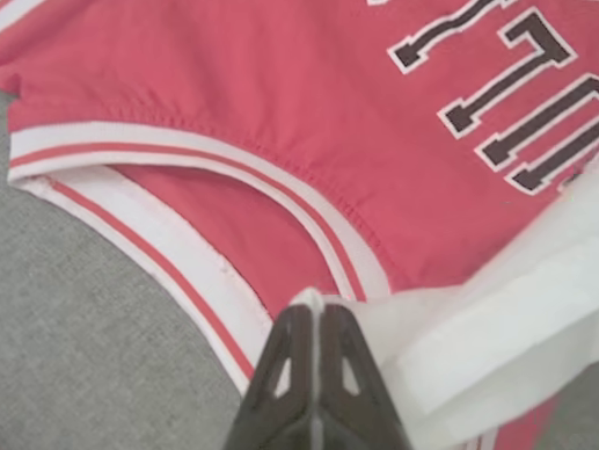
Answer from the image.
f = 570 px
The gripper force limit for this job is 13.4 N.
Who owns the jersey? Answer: Can't tell from the photo.
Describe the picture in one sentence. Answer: A red sports jersey with white striped trim and dark lettering lies on a grey surface, with a gripper holding some white material in front of it.
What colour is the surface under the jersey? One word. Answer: Grey
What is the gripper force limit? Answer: The gripper force limit is 13.4 N.
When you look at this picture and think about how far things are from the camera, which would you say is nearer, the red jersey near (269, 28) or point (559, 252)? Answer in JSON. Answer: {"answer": "point (559, 252)"}
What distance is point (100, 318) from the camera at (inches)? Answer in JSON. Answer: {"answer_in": 7}
